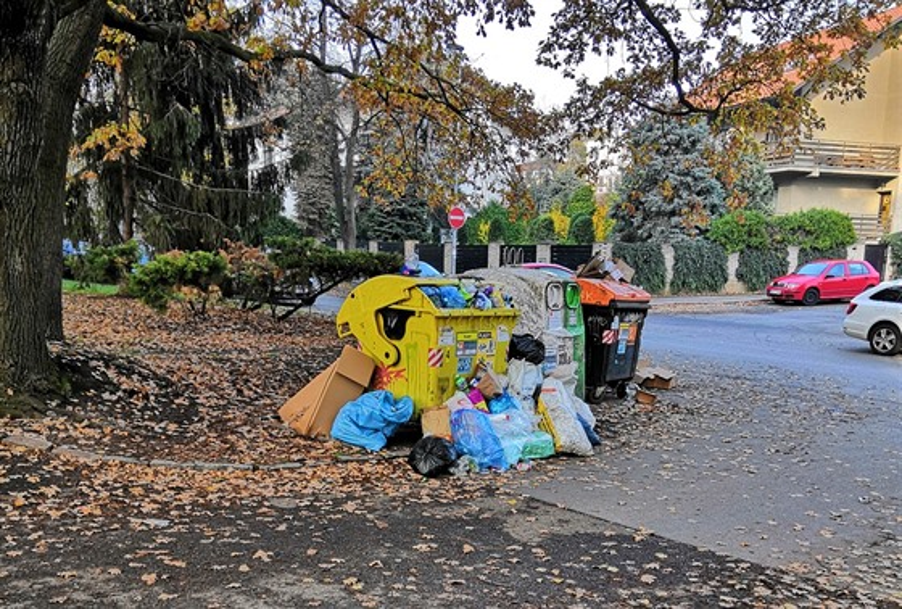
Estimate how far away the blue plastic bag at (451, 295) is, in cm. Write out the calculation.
Opposite edges: (441, 298), (465, 298)
Actual size: about 22.6 cm
Size in the image = 465 - 441 = 24 px
Focal length: about 730 px
Depth = focal length * actual size / size in the image = 730 * 22.6 / 24 = 687.4 cm
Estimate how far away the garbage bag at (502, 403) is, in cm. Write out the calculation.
Opposite edges: (489, 410), (520, 405)
Actual size: about 28.6 cm
Size in the image = sqrt((520 - 489)^2 + (410 - 405)^2) = 31 px
Depth = focal length * actual size / size in the image = 730 * 28.6 / 31 = 673.5 cm
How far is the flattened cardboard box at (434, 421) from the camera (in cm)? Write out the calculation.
Opposite edges: (442, 406), (442, 438)
Actual size: about 26.8 cm
Size in the image = 438 - 406 = 32 px
Depth = focal length * actual size / size in the image = 730 * 26.8 / 32 = 611.4 cm
